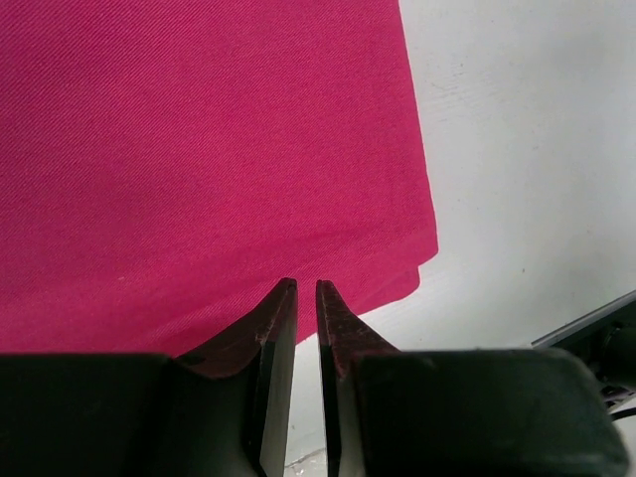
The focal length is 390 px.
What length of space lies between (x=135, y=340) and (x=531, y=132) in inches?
13.69

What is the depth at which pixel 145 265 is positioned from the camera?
8.98 inches

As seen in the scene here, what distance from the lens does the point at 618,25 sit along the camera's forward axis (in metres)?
0.356

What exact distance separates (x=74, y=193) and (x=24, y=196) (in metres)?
0.023

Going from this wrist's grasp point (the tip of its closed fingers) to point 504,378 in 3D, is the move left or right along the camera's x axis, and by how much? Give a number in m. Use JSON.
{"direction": "right", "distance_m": 0.021}

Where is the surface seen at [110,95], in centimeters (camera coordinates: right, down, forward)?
(-11.6, -8.2, 21.2)

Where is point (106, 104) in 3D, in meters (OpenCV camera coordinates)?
(-0.118, -0.077, 0.212)

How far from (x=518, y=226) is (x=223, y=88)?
0.892 ft

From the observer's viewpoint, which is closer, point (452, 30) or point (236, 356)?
point (236, 356)

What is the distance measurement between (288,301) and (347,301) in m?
0.151

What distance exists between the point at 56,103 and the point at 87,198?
51 mm

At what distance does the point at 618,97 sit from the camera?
36.9 cm

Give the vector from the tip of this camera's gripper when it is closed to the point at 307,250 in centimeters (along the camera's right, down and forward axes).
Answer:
(-0.3, -1.2, 10.9)

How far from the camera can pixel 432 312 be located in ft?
1.064

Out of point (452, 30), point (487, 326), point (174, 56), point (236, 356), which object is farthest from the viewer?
point (487, 326)

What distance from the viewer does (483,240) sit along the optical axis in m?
0.334

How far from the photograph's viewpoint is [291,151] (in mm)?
251

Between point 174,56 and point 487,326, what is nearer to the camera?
point 174,56

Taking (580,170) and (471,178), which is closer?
(471,178)

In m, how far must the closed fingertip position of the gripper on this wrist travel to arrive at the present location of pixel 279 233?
0.108

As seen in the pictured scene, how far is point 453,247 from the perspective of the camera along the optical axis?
1.060 feet

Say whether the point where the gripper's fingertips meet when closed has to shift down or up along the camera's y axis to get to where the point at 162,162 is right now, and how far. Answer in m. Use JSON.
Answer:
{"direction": "up", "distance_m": 0.064}

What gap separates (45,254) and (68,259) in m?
0.011

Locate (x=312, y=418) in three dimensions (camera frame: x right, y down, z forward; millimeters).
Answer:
(-6, 134, 298)

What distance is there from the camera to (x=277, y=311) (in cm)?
10.6

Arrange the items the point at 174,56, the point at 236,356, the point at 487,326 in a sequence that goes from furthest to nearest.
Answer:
the point at 487,326, the point at 174,56, the point at 236,356

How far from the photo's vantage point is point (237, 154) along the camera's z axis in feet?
0.785
